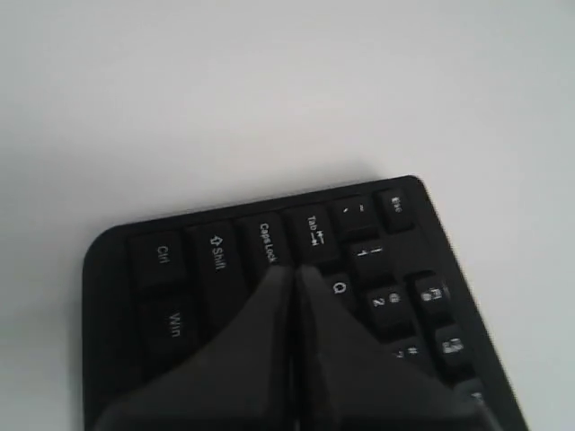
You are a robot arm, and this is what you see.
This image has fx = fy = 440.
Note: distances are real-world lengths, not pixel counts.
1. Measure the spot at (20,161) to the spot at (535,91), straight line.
266 millimetres
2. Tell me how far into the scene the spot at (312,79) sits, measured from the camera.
228 millimetres
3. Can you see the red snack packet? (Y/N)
N
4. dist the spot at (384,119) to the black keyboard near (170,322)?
144 millimetres
